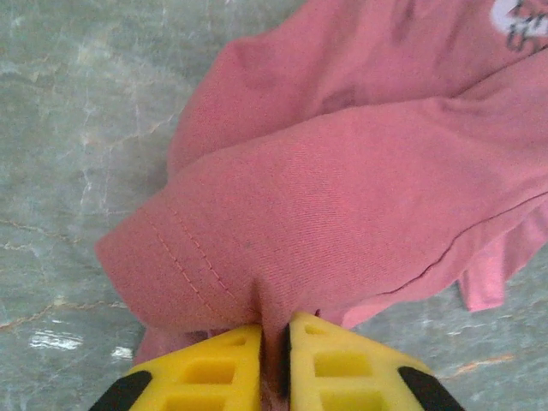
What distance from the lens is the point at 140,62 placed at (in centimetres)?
16.8

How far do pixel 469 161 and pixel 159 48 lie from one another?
182 mm

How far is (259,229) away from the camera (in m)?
0.105

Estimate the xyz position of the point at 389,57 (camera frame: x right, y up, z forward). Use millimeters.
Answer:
(71, 88, 199)

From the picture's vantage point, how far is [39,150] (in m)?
0.159

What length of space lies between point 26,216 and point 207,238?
0.113m

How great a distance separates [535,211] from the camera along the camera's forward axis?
234mm

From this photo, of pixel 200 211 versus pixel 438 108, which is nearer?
pixel 200 211

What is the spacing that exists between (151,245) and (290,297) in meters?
0.045

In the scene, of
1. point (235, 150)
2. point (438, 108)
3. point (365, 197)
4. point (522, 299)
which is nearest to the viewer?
point (235, 150)

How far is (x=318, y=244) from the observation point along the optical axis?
11.4cm

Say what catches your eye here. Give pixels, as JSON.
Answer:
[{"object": "cloth", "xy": [342, 197]}]

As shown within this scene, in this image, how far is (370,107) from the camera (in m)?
0.174

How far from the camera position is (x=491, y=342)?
24.7 centimetres

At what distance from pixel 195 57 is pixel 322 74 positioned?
69mm

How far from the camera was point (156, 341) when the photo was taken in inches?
6.65

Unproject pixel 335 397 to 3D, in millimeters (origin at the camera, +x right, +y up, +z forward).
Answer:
(11, -33, 58)

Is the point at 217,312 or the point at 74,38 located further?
the point at 74,38
